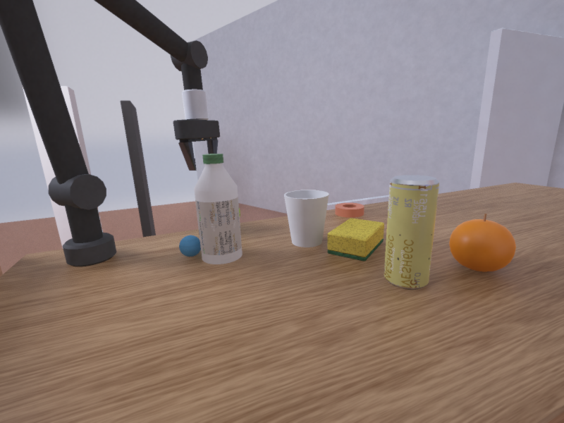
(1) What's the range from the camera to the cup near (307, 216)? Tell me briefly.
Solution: Close to 0.471 meters.
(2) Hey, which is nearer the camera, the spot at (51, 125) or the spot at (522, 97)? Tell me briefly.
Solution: Looks like the spot at (51, 125).
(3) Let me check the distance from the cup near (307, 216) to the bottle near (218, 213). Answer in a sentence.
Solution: It's about 0.144 meters.
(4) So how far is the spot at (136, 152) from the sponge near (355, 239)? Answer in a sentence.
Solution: My estimate is 2.349 meters.
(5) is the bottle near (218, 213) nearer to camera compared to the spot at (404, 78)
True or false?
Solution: True
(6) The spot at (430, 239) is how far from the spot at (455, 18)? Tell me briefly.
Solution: Approximately 2.629 meters.
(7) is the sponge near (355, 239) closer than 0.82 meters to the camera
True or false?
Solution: True
